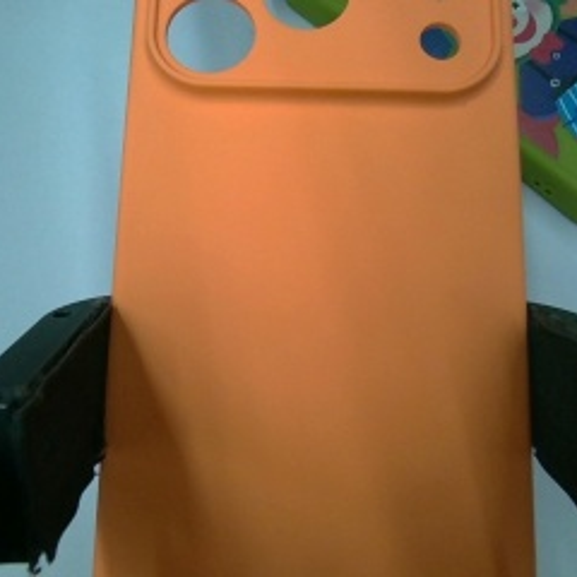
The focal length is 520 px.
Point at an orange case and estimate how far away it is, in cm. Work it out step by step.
Pixel: (320, 438)
Edge pixels: (114, 288), (522, 288)
Span in the image = 522 - 114 = 408 px
True span ≈ 6.4 cm
Distance = focal length × true span / span in the image = 520 × 6.4 / 408 = 8.2 cm
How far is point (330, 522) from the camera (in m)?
0.076
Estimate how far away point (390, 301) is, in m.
0.081
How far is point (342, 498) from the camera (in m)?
0.077
